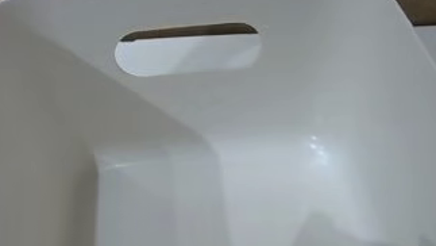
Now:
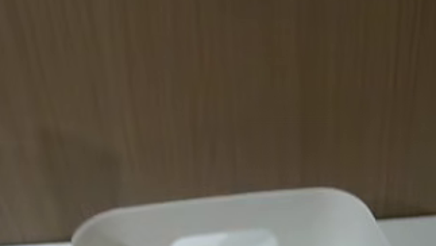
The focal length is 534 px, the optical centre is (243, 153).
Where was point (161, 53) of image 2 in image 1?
out of view
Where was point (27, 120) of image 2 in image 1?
out of view
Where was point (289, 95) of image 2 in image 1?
out of view
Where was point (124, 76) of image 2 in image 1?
out of view
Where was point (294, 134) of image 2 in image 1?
out of view
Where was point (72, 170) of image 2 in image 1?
out of view
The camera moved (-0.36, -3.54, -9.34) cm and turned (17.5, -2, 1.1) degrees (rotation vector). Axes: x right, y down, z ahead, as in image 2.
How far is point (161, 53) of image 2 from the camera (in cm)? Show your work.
Same point in image 1: out of view, so can't triangulate
Estimated depth ≈ 42.3 cm
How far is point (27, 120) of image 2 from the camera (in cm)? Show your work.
Same point in image 1: out of view, so can't triangulate
Estimated depth ≈ 44.9 cm
